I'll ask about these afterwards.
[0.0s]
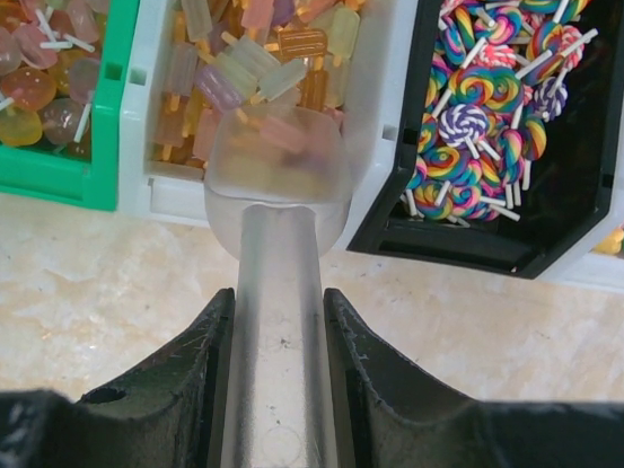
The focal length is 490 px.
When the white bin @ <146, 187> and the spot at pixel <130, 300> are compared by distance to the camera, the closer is the white bin @ <146, 187>.
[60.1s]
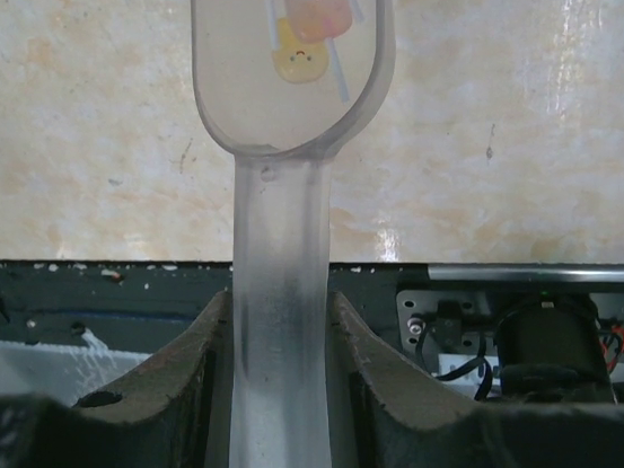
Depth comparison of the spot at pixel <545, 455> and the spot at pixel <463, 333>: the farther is the spot at pixel <463, 333>.
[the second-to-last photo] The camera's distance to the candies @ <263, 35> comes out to 26.0 cm.
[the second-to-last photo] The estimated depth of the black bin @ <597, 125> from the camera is 26.0 cm.
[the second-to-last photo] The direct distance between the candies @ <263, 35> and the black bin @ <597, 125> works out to 18.4 cm.
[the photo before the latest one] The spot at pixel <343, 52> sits 26.9 cm from the camera.
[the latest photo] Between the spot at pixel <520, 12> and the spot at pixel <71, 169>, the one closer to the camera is the spot at pixel <520, 12>.
